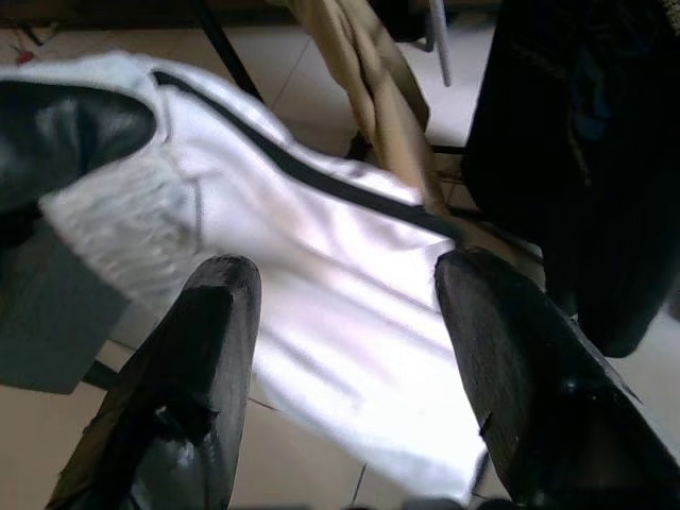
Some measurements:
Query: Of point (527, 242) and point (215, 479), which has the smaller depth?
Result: point (215, 479)
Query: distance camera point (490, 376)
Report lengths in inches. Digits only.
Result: 2.9
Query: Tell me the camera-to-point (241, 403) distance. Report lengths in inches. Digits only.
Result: 3.0
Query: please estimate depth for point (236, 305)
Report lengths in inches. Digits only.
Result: 3.0
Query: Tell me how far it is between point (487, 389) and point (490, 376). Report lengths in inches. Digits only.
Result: 0.2
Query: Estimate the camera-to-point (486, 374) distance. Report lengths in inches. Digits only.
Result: 3.0
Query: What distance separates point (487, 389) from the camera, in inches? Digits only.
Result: 3.1
